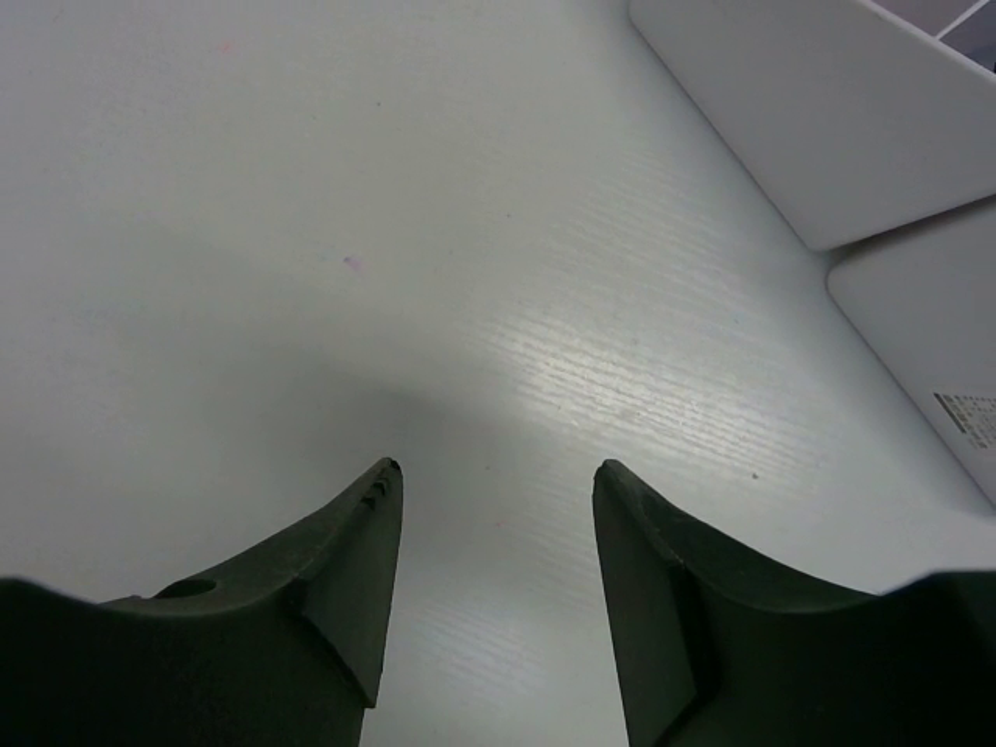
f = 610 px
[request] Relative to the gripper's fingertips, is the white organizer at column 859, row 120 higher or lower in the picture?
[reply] Higher
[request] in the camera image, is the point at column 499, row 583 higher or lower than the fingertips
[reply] Lower
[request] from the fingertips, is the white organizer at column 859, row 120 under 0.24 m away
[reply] Yep
